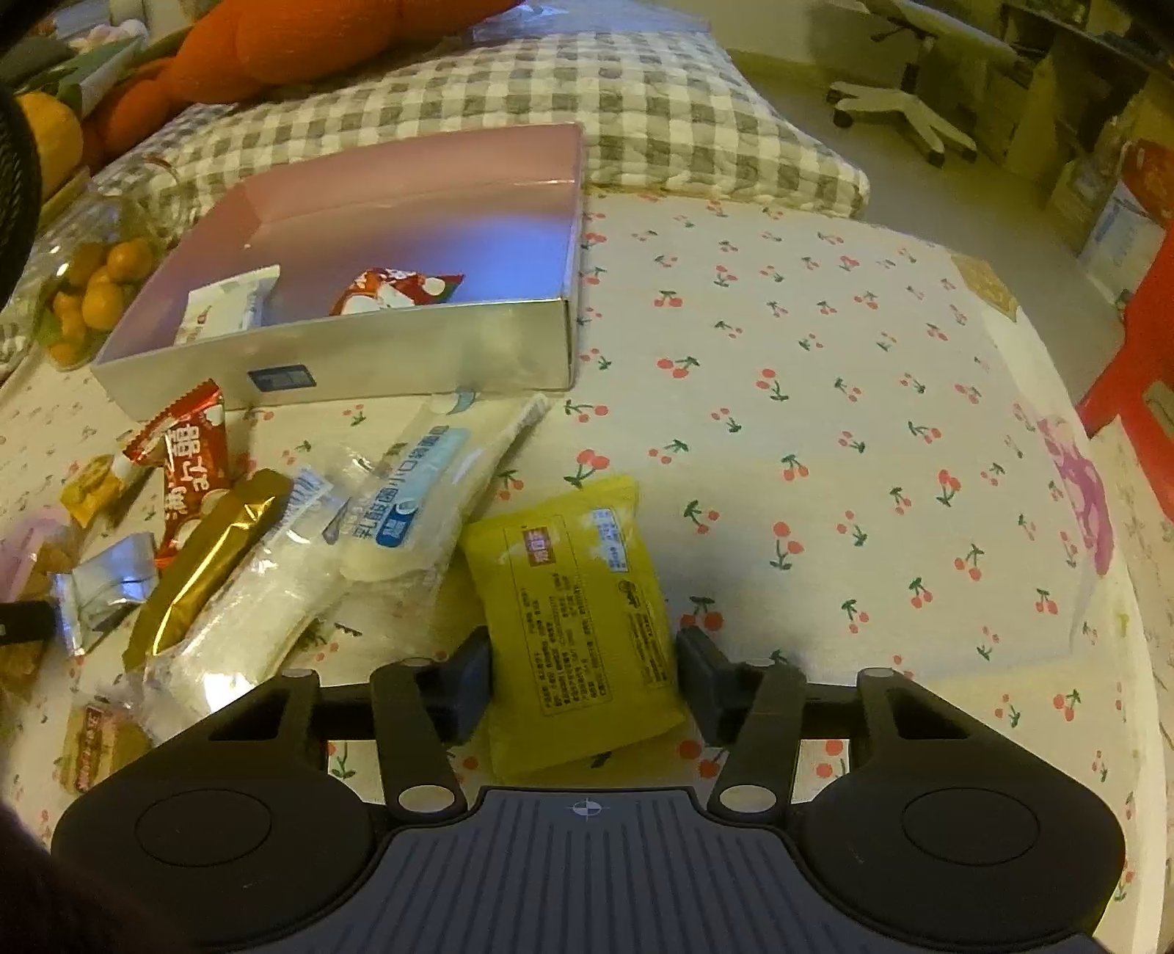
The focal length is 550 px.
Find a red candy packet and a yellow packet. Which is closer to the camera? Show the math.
Red candy packet: at (197, 481), depth: about 18.0 cm
Yellow packet: at (585, 667), depth: about 12.7 cm
Compare the depths: 12.7 < 18.0
Closer: yellow packet
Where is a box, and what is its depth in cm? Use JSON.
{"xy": [483, 203], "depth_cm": 30.9}
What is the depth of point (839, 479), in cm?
20.0
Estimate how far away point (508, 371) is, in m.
0.210
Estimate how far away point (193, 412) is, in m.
0.182
